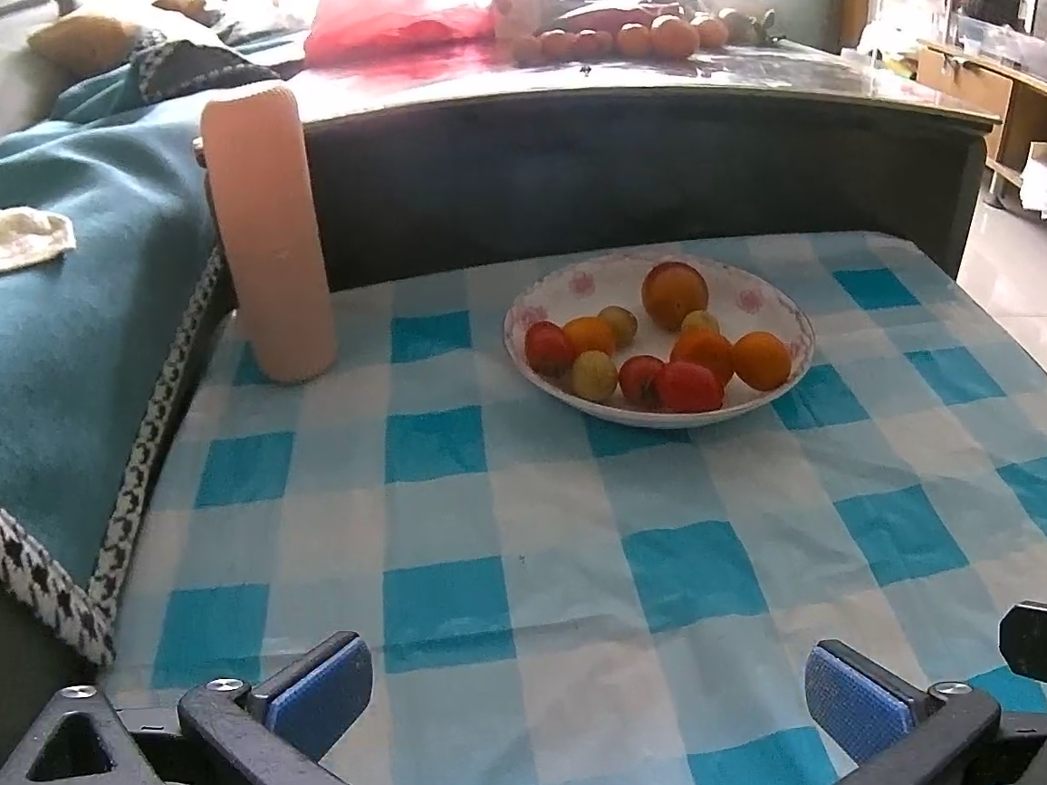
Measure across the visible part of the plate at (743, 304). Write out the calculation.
Physical size ≈ 18.0 cm
Edge pixels: (506, 345), (814, 336)
Apparent size = √((814 - 506)² + (345 - 336)²) = 308 px
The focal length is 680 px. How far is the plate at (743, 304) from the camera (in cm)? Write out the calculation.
Depth = focal length · physical size / apparent size = 680 · 18.0 / 308 = 39.7 cm
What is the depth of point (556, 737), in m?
0.244
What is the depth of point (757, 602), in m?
0.288
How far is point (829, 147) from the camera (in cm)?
46.5
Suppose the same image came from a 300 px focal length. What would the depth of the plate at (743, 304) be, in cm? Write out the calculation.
Depth = focal length · physical size / apparent size = 300 · 18.0 / 308 = 17.5 cm
